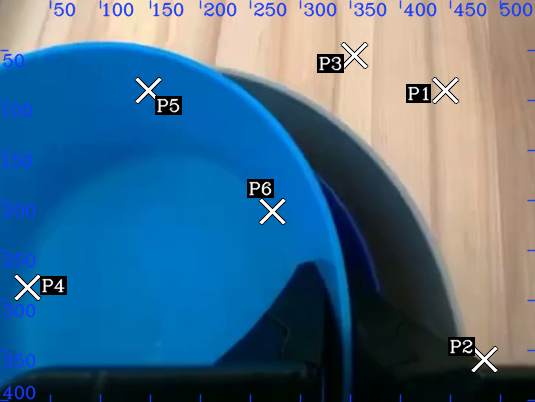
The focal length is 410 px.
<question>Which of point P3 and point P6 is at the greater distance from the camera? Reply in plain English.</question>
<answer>The more distant is point P3.</answer>
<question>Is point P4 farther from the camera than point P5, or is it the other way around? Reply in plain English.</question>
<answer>That would be point P4.</answer>
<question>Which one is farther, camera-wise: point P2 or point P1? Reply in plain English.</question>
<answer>The more distant is point P1.</answer>
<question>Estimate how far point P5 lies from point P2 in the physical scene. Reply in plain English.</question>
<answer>That's roughly 12.5cm.</answer>
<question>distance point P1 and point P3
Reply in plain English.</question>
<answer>That's roughly 3.7cm.</answer>
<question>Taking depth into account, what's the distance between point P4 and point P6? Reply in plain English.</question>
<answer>Somewhere around 8.7cm.</answer>
